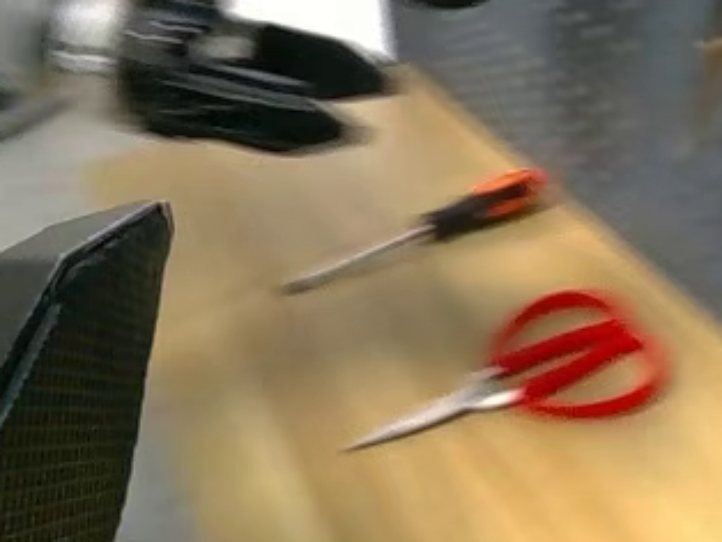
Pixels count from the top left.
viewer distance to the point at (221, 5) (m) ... 0.380
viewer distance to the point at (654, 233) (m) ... 0.511
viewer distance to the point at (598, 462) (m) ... 0.428
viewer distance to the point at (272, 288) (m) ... 0.574
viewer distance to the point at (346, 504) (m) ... 0.438
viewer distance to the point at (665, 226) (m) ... 0.496
